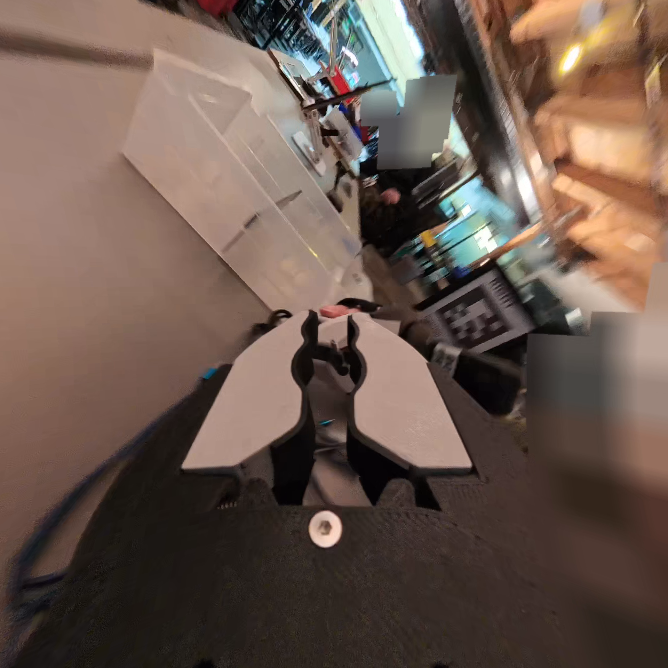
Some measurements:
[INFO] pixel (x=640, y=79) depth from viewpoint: 123 in
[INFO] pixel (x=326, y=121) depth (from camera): 67 in
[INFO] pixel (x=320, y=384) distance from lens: 15 in
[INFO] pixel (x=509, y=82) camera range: 181 in
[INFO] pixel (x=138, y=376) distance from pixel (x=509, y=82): 267 in
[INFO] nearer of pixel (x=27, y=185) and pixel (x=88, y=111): Pixel (x=27, y=185)
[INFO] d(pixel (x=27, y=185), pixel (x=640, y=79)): 212 in
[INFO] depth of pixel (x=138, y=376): 8 in
